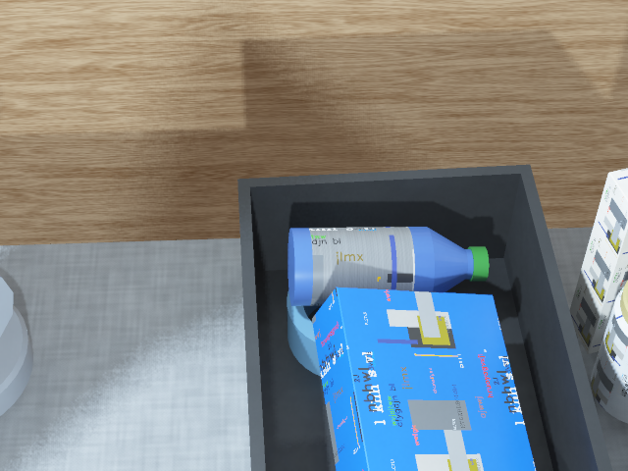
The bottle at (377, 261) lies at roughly 0.989 m from the camera.
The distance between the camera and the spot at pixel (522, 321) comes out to 1.072 m.
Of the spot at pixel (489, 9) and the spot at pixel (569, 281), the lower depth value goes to the spot at pixel (569, 281).
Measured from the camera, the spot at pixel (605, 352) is 0.990 m away.
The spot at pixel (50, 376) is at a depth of 1.048 m.
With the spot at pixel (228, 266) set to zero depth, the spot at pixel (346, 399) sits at -0.223 m.
